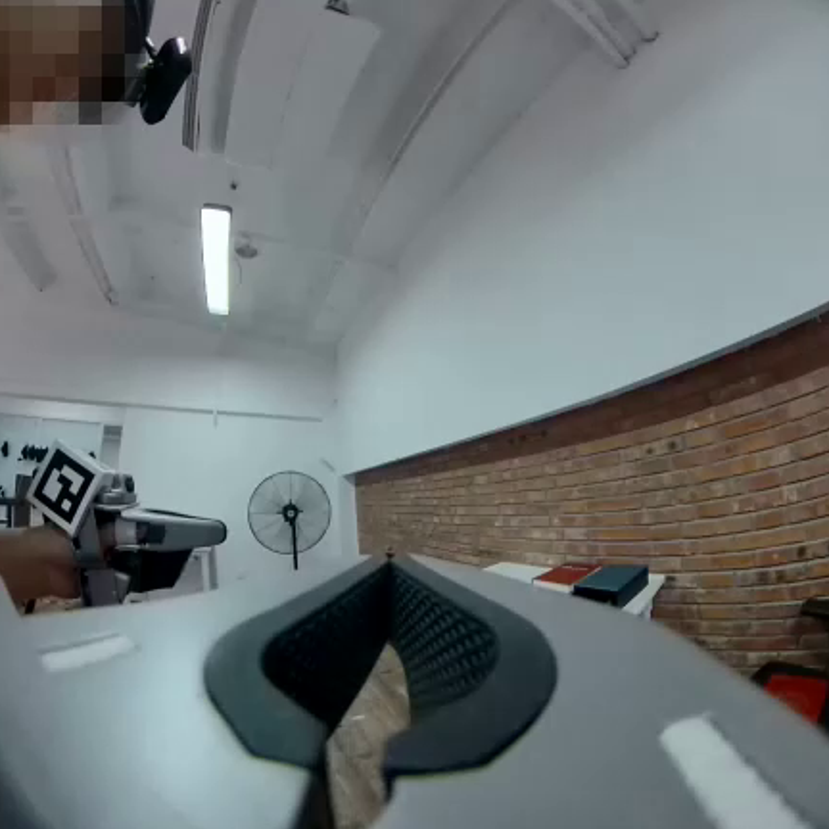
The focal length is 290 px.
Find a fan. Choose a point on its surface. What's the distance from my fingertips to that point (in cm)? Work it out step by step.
Where the fingertips would meet: at (375, 551), depth ≈ 10.7 cm
Fan: at (286, 513), depth ≈ 271.0 cm
Ahead = object depth - fingertip depth = 271.0 - 10.7 = 260.3 cm
Right of the fingertips ≈ -105.6 cm
Down from the fingertips ≈ 92.0 cm
Total distance = √(ahead² + right² + down²) = √(260.3² + (-105.6)² + 92.0²) = 295.6 cm
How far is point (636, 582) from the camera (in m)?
0.671
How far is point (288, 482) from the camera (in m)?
2.915
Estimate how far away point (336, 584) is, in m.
0.084
